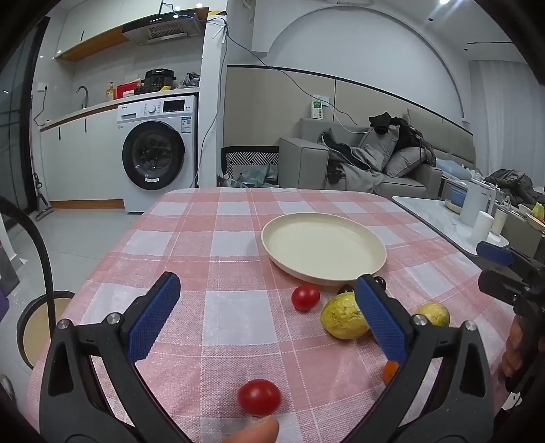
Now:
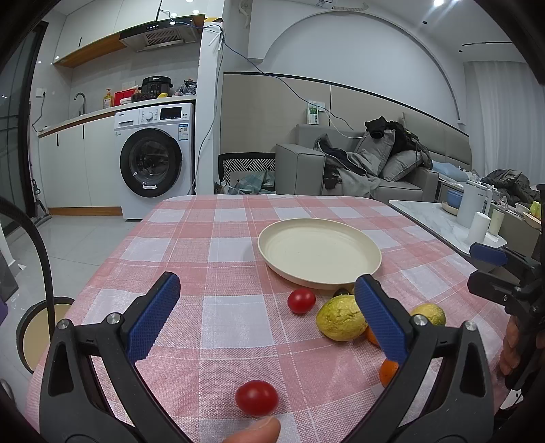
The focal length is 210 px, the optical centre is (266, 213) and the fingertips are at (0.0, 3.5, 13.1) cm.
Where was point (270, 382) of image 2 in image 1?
[273, 381]
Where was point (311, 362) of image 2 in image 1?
[314, 361]
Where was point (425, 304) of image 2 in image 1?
[429, 303]
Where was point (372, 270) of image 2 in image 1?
[377, 267]
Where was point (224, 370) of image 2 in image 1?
[227, 368]
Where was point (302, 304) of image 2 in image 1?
[307, 301]
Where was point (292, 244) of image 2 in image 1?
[296, 238]
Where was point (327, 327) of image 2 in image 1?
[332, 325]
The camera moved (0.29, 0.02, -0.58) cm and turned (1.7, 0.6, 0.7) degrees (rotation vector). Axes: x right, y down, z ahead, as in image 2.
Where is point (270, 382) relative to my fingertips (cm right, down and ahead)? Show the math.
Match in image 1: (273, 381)
Lens distortion: too large to triangulate
Depth by eye ~ 13.6 cm
Right of the camera ~ 0.3 cm
Down from the camera ~ 14.5 cm
From the fingertips = (right, down, depth) - fingertips = (0.3, 14.5, 13.6) - (0.0, 3.5, 13.1) = (0.3, 11.0, 0.5) cm
Would closing now pinch that exact spot? no
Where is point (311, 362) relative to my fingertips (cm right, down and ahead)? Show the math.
Match in image 1: (314, 361)
Lens distortion: too large to triangulate
Depth by eye ~ 15.5 cm
Right of the camera ~ 4.1 cm
Down from the camera ~ 13.9 cm
From the fingertips = (right, down, depth) - fingertips = (4.1, 13.9, 15.5) - (0.0, 3.5, 13.1) = (4.1, 10.4, 2.4) cm
Would closing now pinch that exact spot? no
